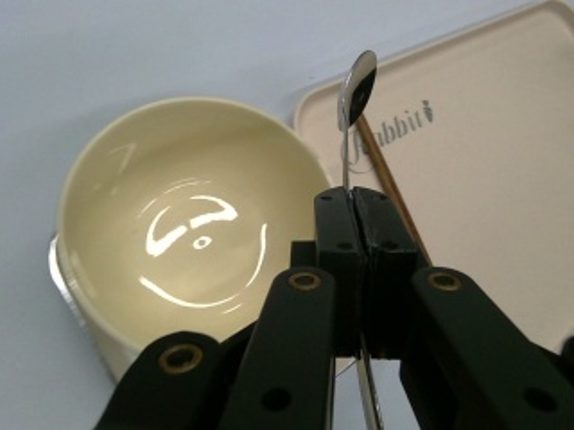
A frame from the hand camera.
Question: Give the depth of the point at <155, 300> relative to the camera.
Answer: 8.2 inches

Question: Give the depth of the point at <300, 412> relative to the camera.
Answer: 1.9 inches

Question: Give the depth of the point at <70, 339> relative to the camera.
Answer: 8.0 inches

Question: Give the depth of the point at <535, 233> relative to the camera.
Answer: 12.3 inches

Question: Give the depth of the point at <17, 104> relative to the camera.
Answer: 8.9 inches

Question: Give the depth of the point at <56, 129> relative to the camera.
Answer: 9.0 inches

